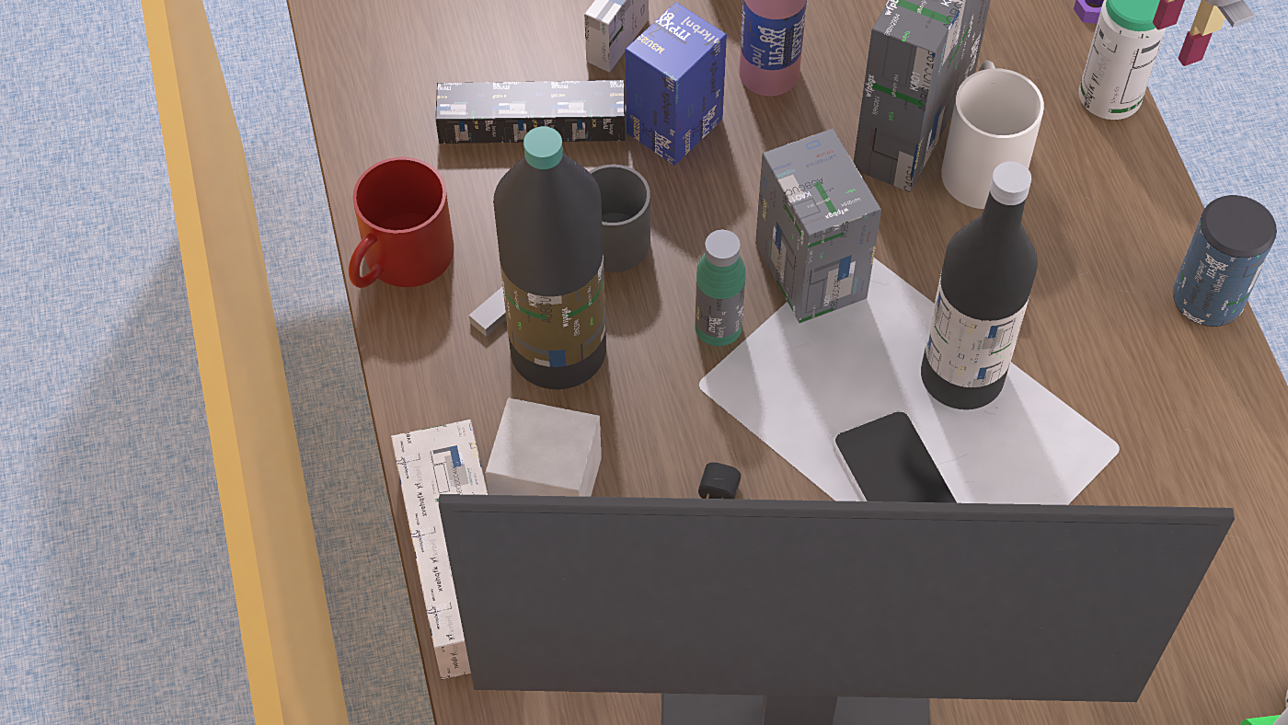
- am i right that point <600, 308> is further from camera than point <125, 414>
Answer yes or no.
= no
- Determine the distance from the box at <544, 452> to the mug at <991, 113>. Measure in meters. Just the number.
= 0.56
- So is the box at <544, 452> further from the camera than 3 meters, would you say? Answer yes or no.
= no
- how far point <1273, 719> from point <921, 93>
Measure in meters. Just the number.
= 0.63
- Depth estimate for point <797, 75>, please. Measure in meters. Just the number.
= 2.04
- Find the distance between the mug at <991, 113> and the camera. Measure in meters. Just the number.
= 1.97
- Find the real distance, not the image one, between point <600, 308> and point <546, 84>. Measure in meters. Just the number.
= 0.30
